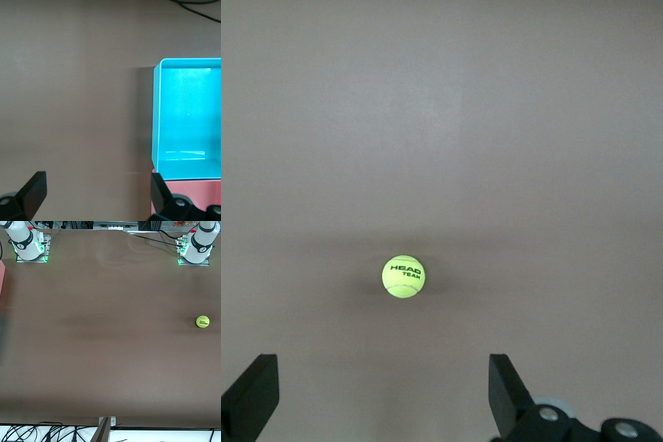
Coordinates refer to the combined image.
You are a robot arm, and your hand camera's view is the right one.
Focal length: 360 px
Can you tell me the distance from the gripper's fingers to the tennis ball at (404, 276) in mm?
~369 millimeters

